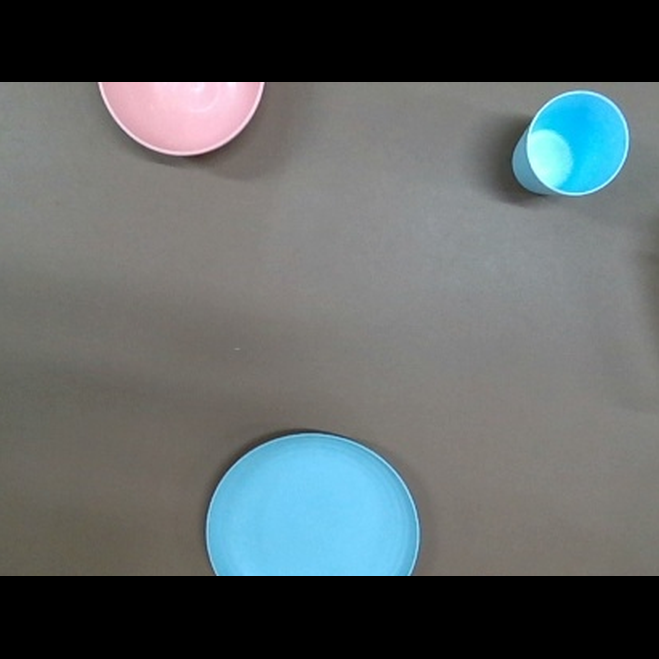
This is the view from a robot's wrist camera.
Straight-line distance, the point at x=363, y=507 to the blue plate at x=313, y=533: 5.5 cm.
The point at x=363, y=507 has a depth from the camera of 58.9 cm.
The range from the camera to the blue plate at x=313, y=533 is 59.3 cm.
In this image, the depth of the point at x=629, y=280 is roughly 56.3 cm.
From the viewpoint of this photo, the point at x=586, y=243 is 56.1 cm away.
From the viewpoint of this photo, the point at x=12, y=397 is 59.1 cm away.
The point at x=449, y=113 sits 55.3 cm from the camera.
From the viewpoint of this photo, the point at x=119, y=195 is 56.9 cm away.
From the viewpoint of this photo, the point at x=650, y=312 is 56.5 cm away.
